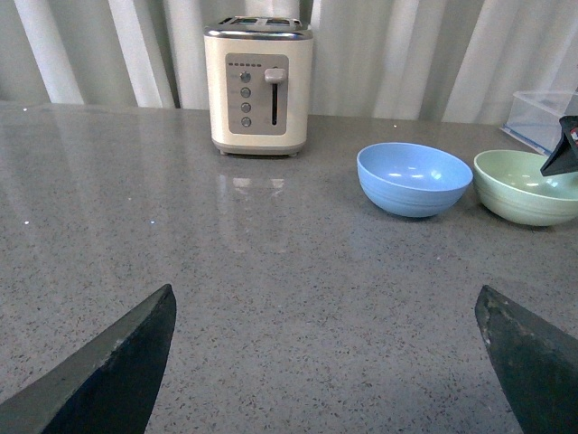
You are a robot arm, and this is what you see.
If the gripper moves 70 centimeters in the direction it points, is it still short of the blue bowl at [412, 180], or not?
No

What is the full left/right, up/down, forward/back move of the jaws toward the cream toaster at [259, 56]? Reply in plain English.
Approximately 4.6 centimeters to the left, 2.2 centimeters up and 44.1 centimeters forward.

What is the distance between the camera and the green bowl at [551, 207]? Reply in plain English.
Its depth is about 38.0 centimeters.

How big is the sideways gap from the hand to the green bowl at [551, 207], and which way? Reply in plain English.
27.1 centimeters to the right to line up with the green bowl at [551, 207].

what sideways move puts the gripper in line with the blue bowl at [412, 180]? Reply in plain English.
It comes to 15.6 centimeters to the right.

